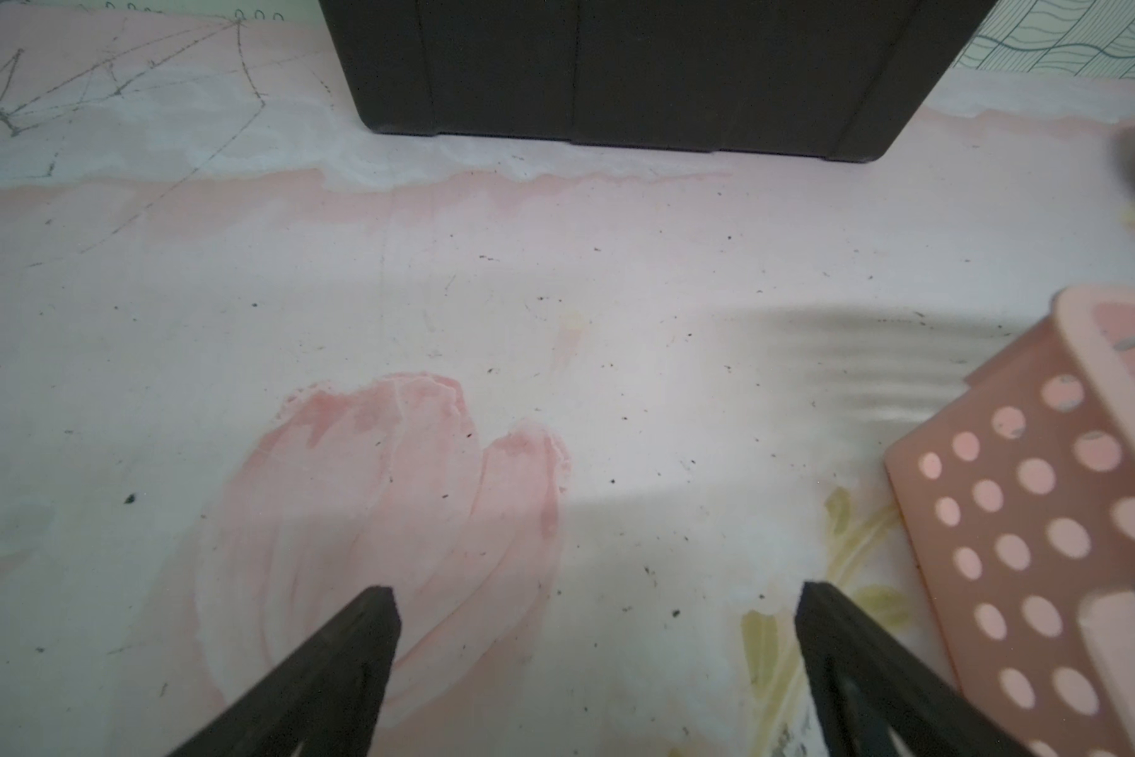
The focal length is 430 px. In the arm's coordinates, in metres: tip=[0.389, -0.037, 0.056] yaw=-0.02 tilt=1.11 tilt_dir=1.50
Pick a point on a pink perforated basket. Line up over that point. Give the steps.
Pink perforated basket: at (1048, 482)
Spot straight below the gripper: (585, 633)
Gap right in the image ≈ 0.115 m
Gap up in the image ≈ 0.025 m
Image right, in the arm's axes = (cos(yaw), sin(yaw)) = (cos(-0.02), sin(-0.02)) = (1.000, -0.020)
Image up, in the arm's axes = (-sin(yaw), cos(yaw)) = (0.020, 1.000)
Move = gap right × image right + gap up × image up = 0.115 × (1.000, -0.020) + 0.025 × (0.020, 1.000) = (0.116, 0.023) m
Target = tip + move = (0.389, -0.037) + (0.116, 0.023) = (0.505, -0.014) m
Distance to move = √(0.116² + 0.023²) = 0.118 m
Lined up to begin with (within 0.02 m)? 0.118 ≥ 0.02, so no
